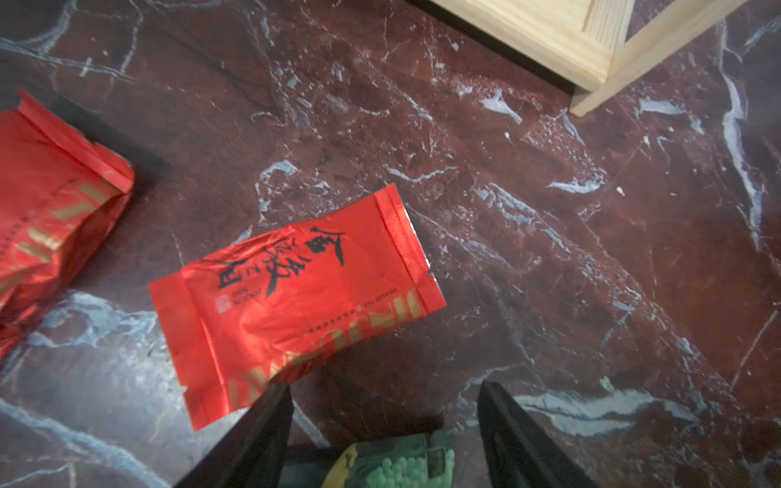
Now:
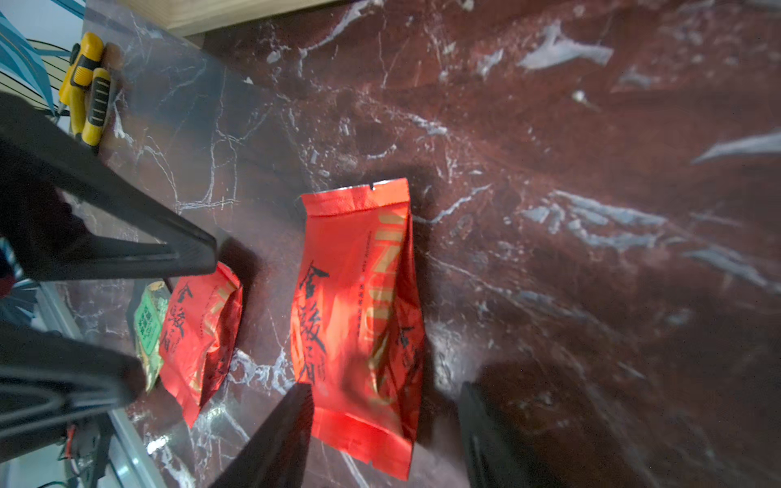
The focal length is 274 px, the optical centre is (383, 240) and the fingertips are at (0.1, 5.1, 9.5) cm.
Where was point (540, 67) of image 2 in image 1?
[490, 109]
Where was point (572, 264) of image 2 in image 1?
[497, 227]
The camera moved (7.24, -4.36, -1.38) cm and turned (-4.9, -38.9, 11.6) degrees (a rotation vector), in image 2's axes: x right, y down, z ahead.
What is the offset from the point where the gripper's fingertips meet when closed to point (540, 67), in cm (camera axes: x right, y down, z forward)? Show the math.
Same point in image 1: (490, 109)
Lens distortion: small
Without the rotation = (490, 109) rotated by (4.9, 38.9, -11.6) degrees = (807, -112)
Parallax in x = 807 - 540 = 267 px
Pixels from centre = 807 - 383 = 424 px
Depth = (focal length · move right - pixels from centre · move ahead) / parallax = (274 · 7.24 - 424 · (-1.38)) / 267 = (1983.76 - (-585.12)) / 267 = 2568.88 / 267 = 9.6 cm
Right of the camera ≈ 5.5 cm
Down from the camera ≈ -5.6 cm
From the fingertips = (right, down, depth) - fingertips = (5.5, -5.6, 9.6) - (0.1, 5.1, 9.5) = (5.4, -10.7, 0.1) cm
If I closed now, would that point be between the fingertips? no
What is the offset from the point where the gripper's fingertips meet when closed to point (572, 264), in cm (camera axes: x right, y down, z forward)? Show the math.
Same point in image 1: (497, 227)
Lens distortion: small
Without the rotation = (497, 227) rotated by (4.9, 38.9, -11.6) degrees = (875, 103)
Parallax in x = 875 - 572 = 303 px
Pixels from centre = 875 - 383 = 492 px
Depth = (focal length · move right - pixels from centre · move ahead) / parallax = (274 · 7.24 - 492 · (-1.38)) / 303 = (1983.76 - (-678.96)) / 303 = 2662.72 / 303 = 8.8 cm
Right of the camera = (x - centre x) · depth / focal length = (572 - 383) · 8.8 / 274 = 6.1 cm
Down from the camera = (y - centre y) · depth / focal length = (264 - 240) · 8.8 / 274 = 0.8 cm
From the fingertips = (right, down, depth) - fingertips = (6.1, 0.8, 8.8) - (0.1, 5.1, 9.5) = (6.0, -4.3, -0.7) cm
If I closed now, would that point be between the fingertips? no
